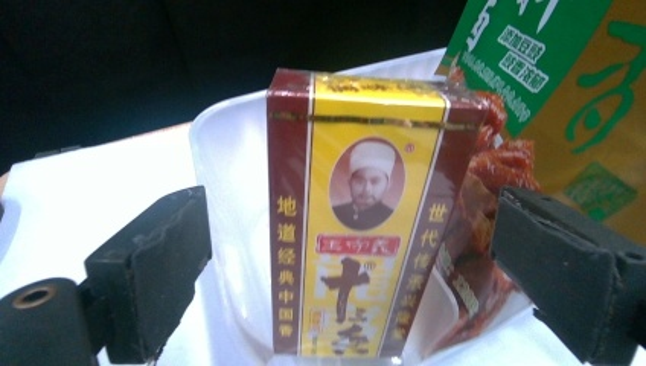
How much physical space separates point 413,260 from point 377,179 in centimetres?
3.1

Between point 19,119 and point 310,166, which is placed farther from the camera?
point 19,119

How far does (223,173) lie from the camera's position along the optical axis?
183mm

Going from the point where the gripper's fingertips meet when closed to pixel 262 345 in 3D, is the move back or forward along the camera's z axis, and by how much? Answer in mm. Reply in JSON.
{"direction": "forward", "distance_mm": 63}

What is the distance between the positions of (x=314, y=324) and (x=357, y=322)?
0.051 feet

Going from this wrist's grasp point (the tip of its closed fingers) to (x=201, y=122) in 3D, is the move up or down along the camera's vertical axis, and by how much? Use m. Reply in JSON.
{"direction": "up", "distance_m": 0.037}

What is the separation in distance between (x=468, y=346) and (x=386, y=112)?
15.1 centimetres

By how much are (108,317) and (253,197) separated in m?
0.158

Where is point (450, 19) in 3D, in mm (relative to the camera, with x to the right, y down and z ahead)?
(499, -638, 1286)

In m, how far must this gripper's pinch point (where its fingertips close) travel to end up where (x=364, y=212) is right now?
0.023

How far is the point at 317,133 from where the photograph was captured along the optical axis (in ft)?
0.255

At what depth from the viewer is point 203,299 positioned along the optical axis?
19.7 cm

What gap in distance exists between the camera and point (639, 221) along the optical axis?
0.125 metres

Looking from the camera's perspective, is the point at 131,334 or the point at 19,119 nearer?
the point at 131,334

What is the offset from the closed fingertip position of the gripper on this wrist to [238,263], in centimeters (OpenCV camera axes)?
(-6.3, 4.5, 10.0)

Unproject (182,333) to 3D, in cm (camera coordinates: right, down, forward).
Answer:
(-7.8, 8.4, 18.3)

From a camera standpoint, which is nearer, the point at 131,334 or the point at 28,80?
the point at 131,334

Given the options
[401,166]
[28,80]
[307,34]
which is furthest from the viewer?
[307,34]

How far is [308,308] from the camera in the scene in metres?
0.113

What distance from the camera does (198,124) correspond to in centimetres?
16.8

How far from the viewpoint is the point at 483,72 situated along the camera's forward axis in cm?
17.7

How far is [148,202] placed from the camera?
0.849ft

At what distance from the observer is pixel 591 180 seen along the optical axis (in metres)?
0.138

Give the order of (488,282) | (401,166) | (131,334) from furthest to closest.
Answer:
(488,282) → (401,166) → (131,334)

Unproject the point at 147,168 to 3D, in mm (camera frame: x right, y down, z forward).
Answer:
(-153, -12, 288)

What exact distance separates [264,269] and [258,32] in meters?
1.006

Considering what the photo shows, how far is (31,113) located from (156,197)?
3.113 feet
